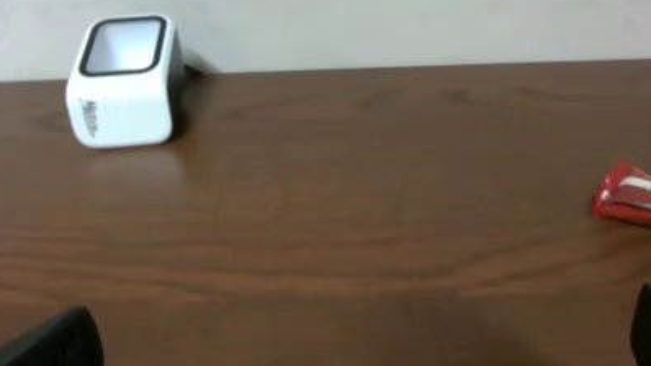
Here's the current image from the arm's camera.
Tell me the distance from the camera to the surface at (x=152, y=77).
(A) 24.3cm (B) 46.4cm
Answer: (B) 46.4cm
Please tell me whether the surface at (x=319, y=357) or the scanner at (x=126, y=82) is farther from the camera.
(A) the surface at (x=319, y=357) (B) the scanner at (x=126, y=82)
Answer: (B) the scanner at (x=126, y=82)
What's the distance from my viewpoint to the surface at (x=638, y=185)?
(A) 35.3cm (B) 60.2cm (C) 102.7cm (D) 20.7cm
Answer: (A) 35.3cm
